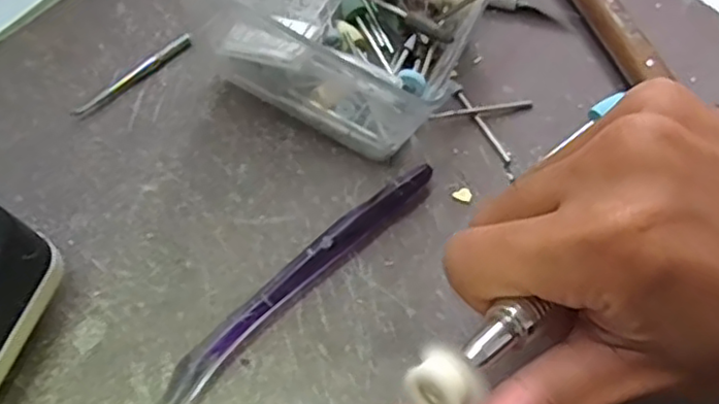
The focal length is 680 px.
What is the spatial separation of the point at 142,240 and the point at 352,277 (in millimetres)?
78

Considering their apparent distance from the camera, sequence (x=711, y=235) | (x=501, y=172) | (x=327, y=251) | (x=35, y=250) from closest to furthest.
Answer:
(x=711, y=235), (x=35, y=250), (x=327, y=251), (x=501, y=172)

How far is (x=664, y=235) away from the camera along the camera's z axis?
0.496 ft

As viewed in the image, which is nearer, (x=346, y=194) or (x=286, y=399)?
(x=286, y=399)

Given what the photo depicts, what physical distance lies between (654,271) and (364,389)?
110 mm

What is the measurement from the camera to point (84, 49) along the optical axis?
0.291 meters

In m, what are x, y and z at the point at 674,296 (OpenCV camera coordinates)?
(0.073, 0.022, 0.154)

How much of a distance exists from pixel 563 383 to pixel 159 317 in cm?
14.1

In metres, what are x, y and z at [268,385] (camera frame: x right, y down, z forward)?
(-0.030, 0.063, 0.229)

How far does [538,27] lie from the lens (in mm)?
294

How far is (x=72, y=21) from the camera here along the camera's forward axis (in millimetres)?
298

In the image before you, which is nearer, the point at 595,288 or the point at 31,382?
the point at 595,288

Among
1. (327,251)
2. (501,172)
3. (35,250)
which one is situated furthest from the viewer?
(501,172)

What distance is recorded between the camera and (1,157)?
26.9 cm

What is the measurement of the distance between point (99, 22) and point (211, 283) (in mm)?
128

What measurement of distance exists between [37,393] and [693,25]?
0.968ft

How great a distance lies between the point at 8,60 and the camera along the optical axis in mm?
290

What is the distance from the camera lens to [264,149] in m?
0.270

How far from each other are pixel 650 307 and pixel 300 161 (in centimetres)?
15.0

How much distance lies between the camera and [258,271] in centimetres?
24.7

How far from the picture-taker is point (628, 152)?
6.34 inches

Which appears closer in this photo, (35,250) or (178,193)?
(35,250)

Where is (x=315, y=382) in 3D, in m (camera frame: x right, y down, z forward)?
(-0.015, 0.062, 0.229)
